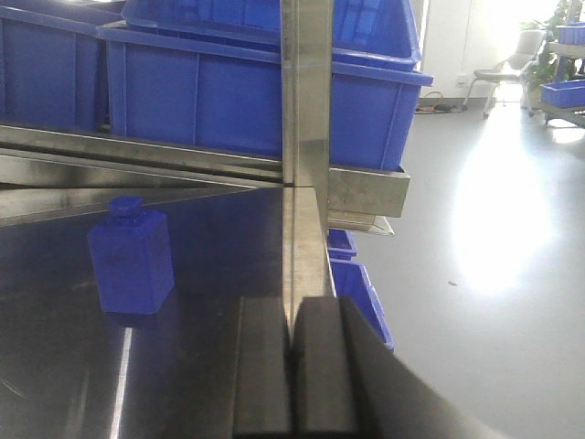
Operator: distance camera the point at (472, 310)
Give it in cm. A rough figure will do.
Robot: Approximately 157 cm
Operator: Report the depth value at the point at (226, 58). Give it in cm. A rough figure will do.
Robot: Approximately 63 cm
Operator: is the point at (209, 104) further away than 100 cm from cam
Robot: No
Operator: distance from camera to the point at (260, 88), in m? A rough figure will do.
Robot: Approximately 0.65 m
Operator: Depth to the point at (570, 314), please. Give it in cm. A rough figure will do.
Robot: Approximately 159 cm
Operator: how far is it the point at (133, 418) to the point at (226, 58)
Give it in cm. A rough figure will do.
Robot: Approximately 49 cm
